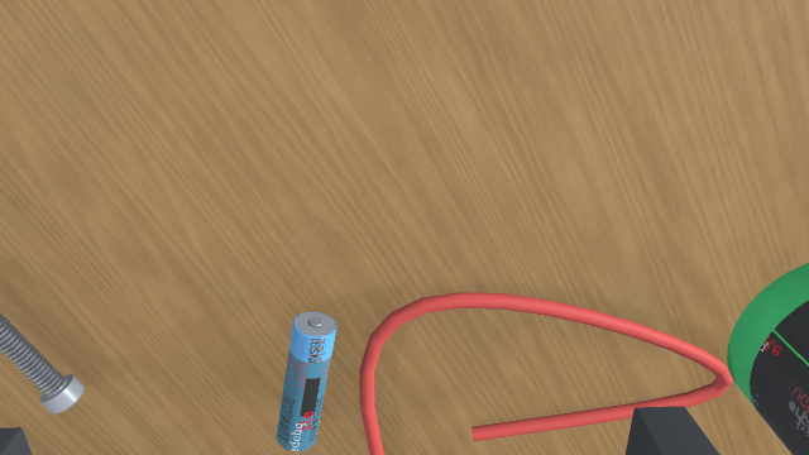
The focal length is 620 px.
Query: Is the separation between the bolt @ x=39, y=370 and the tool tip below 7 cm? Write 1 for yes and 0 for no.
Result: 0
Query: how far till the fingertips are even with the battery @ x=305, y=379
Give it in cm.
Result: About 8.6 cm.
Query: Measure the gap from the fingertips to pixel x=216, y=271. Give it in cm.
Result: About 11.1 cm.
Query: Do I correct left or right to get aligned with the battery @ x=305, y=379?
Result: Left.
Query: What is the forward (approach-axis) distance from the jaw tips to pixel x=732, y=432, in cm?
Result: About 10.4 cm.
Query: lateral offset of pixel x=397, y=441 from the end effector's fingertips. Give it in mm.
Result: Right by 12 mm.
